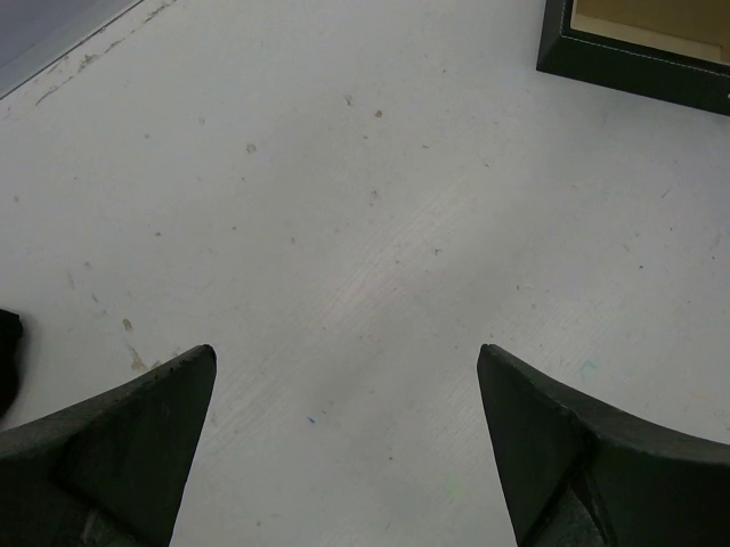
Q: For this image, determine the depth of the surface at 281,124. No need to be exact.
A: 36 centimeters, roughly.
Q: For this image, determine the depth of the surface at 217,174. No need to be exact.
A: 35 centimeters, roughly.
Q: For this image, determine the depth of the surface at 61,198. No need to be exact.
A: 34 centimeters, roughly.
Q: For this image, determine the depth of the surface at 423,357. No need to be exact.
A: 34 centimeters, roughly.
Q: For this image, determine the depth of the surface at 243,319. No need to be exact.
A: 33 centimeters, roughly.
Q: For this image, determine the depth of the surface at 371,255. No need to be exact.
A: 35 centimeters, roughly.
